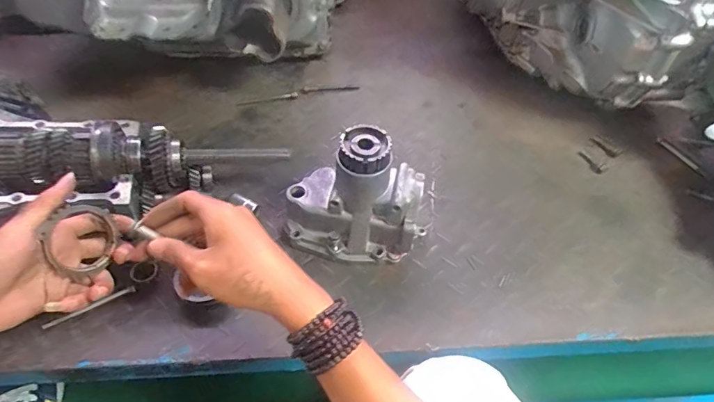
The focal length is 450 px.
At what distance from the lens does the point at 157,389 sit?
3.622ft

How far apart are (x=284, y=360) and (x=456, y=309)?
0.214 meters

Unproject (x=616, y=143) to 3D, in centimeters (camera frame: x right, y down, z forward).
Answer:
(43.3, -9.6, 75.7)

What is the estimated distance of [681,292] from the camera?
0.577 meters

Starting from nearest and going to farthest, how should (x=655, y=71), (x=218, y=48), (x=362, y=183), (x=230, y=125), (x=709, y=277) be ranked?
(x=362, y=183) → (x=709, y=277) → (x=655, y=71) → (x=230, y=125) → (x=218, y=48)

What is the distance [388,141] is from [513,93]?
0.469 meters

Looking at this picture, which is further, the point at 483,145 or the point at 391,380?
the point at 483,145

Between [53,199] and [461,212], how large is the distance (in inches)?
19.40

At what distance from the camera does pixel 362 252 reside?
23.14 inches

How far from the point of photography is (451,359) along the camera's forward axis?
0.484m

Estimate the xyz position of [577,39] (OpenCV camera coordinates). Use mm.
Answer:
(373, -273, 765)

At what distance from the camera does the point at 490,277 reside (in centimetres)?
58.4

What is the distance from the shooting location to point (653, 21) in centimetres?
62.0

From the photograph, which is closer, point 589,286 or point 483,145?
point 589,286

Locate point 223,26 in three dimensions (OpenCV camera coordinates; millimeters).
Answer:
(-214, -279, 726)

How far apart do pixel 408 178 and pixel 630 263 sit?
1.076ft

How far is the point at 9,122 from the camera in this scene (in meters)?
0.556

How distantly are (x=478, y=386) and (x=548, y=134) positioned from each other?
49.4 cm

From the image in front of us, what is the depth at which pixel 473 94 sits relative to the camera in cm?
86.0

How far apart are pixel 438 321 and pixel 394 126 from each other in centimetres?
36.1

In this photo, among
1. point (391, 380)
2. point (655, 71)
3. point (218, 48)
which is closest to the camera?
point (391, 380)

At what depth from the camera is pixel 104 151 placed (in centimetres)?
53.3

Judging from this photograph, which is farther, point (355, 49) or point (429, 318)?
point (355, 49)
